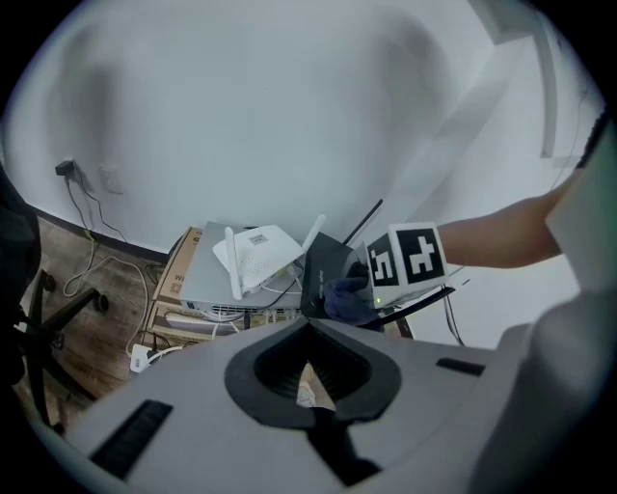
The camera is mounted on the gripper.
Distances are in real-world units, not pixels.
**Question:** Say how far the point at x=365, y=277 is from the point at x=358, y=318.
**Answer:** roughly 0.077 m

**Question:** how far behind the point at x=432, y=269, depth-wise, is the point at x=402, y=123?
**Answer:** roughly 0.151 m

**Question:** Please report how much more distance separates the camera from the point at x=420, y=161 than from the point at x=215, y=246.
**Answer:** roughly 0.066 m

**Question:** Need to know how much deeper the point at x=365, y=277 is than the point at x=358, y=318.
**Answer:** roughly 0.039 m

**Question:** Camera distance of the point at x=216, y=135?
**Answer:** roughly 0.241 m

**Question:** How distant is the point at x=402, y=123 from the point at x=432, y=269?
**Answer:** roughly 0.384 m

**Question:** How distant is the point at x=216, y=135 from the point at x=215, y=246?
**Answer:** roughly 0.246 m

